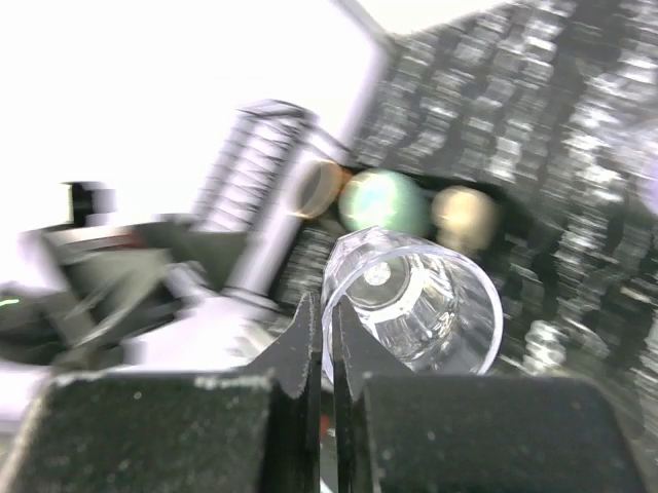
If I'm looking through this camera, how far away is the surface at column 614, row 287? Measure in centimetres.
40.1
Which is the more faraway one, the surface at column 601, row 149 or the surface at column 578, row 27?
surface at column 578, row 27
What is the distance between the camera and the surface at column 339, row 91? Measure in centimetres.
92.8
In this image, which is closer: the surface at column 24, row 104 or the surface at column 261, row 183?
surface at column 24, row 104
